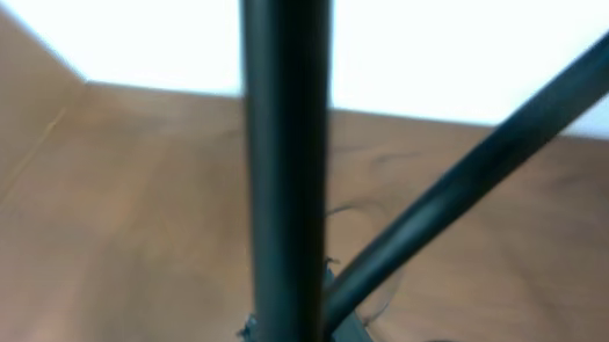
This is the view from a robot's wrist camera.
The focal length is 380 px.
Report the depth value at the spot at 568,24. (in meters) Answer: Around 0.399 meters
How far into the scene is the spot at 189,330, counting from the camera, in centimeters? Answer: Around 56.6 centimeters
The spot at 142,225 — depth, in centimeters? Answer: Around 69.0 centimeters
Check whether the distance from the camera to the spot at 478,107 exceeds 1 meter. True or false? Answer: False
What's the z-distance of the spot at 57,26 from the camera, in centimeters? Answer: Around 78.4 centimeters
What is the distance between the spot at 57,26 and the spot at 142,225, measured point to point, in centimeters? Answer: Around 48.3 centimeters
